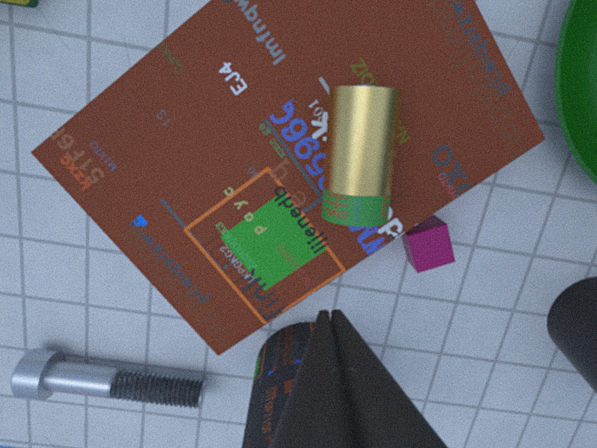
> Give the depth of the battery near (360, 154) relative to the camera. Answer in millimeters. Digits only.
166
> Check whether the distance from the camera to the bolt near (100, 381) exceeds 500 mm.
no
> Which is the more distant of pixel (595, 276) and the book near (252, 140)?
pixel (595, 276)
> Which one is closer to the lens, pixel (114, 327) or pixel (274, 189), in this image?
pixel (274, 189)
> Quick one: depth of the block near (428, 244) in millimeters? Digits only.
225
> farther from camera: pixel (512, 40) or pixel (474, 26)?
pixel (512, 40)
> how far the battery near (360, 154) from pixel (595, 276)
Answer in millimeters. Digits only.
207
